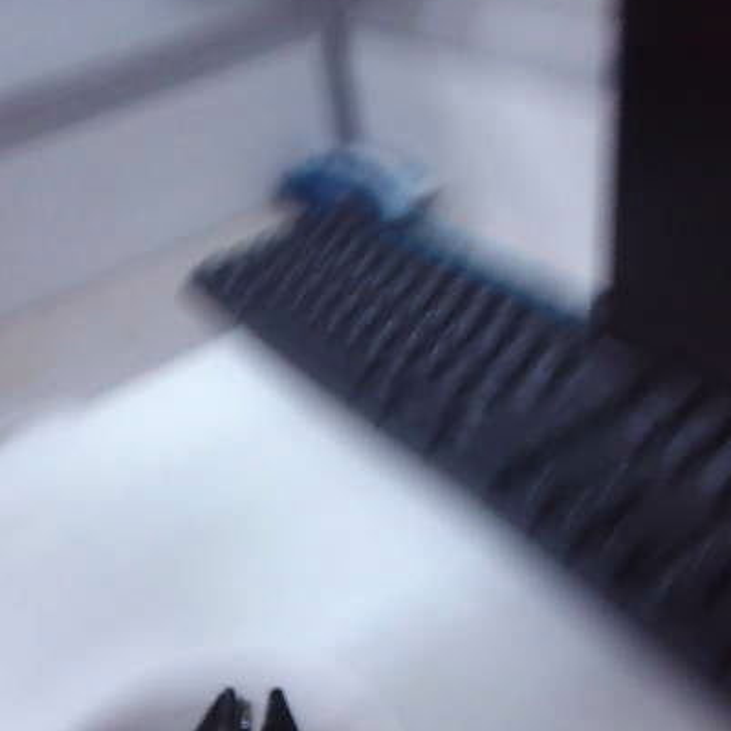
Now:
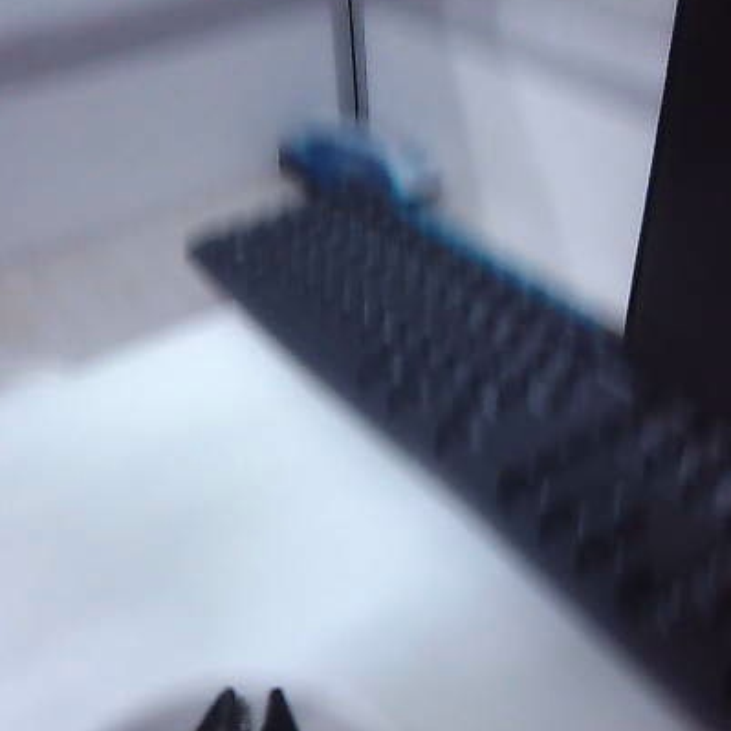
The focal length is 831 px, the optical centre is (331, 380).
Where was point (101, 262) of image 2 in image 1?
[111, 304]
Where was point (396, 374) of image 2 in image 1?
[389, 380]
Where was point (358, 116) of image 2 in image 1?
[354, 140]
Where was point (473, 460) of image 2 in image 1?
[466, 456]
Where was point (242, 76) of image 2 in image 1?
[234, 112]
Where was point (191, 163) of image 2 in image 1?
[192, 201]
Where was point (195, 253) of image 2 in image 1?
[199, 286]
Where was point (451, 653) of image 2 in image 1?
[454, 648]
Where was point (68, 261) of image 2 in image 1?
[79, 305]
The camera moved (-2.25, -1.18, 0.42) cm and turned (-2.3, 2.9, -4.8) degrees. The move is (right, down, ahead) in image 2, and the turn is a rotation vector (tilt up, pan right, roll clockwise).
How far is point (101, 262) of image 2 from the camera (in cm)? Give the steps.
Match in image 1: (111, 304)
Lens distortion: small
Corrected for the turn = (111, 304) rotated by (2.3, -2.9, 4.8) degrees = (73, 249)
Disparity in x = 73 - 101 = -28 px
Pixels from centre = 73 - 331 = -258 px
Depth = (focal length · move right - pixels from centre · move ahead) / disparity = (831 · (-2.25) - (-258) · 0.42) / (-28) = (-1869.75 - (-108.36)) / (-28) = -1761.39 / (-28) = 62.9 cm
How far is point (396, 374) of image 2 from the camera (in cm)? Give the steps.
Match in image 1: (389, 380)
Lens distortion: small
Corrected for the turn = (389, 380) rotated by (2.3, -2.9, 4.8) degrees = (348, 350)
Disparity in x = 348 - 396 = -48 px
Pixels from centre = 348 - 331 = 17 px
Depth = (focal length · move right - pixels from centre · move ahead) / disparity = (831 · (-2.25) - 17 · 0.42) / (-48) = (-1869.75 - 7.14) / (-48) = -1876.89 / (-48) = 39.1 cm
